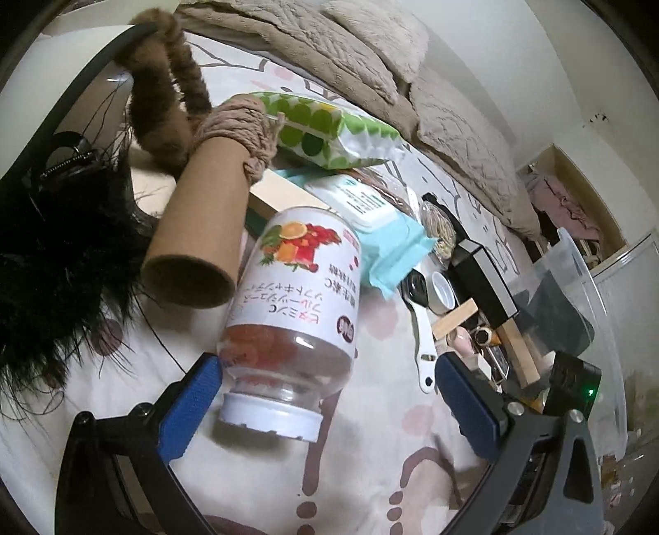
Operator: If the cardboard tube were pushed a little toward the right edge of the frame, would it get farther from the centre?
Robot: no
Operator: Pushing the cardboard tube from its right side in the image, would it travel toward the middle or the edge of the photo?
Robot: the edge
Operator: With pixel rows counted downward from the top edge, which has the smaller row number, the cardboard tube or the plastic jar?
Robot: the cardboard tube
